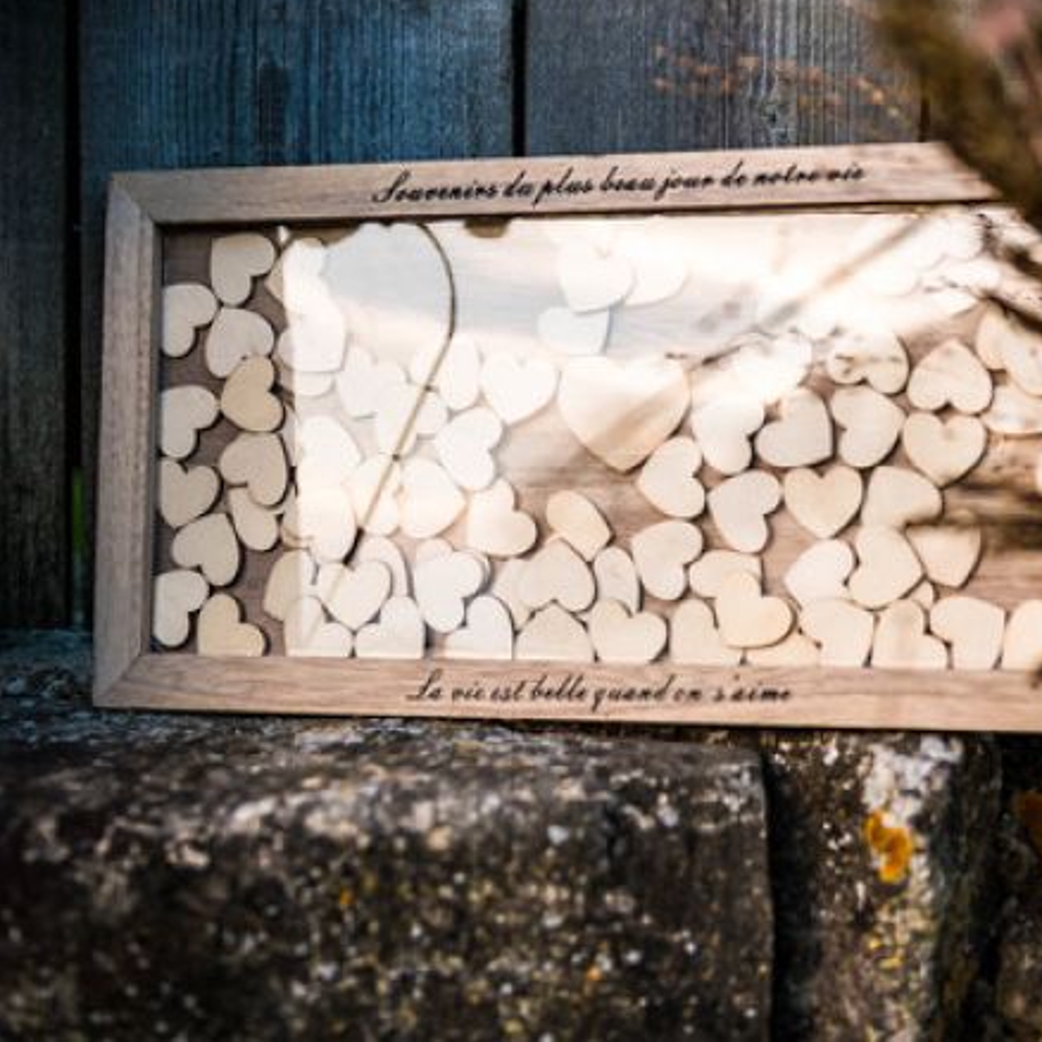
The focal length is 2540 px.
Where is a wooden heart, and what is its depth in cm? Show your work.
Position in the image: (622, 405)
Edges: (560, 410), (688, 403)
Size in pixels = √((688 - 560)² + (410 - 403)²) = 128 px
Physical size ≈ 4.9 cm
Distance = focal length × physical size / size in pixels = 2540 × 4.9 / 128 = 97.2 cm
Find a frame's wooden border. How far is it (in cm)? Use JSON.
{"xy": [448, 676], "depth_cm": 96.3}
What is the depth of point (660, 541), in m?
0.963
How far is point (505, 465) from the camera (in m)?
0.977
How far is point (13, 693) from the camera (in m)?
1.006
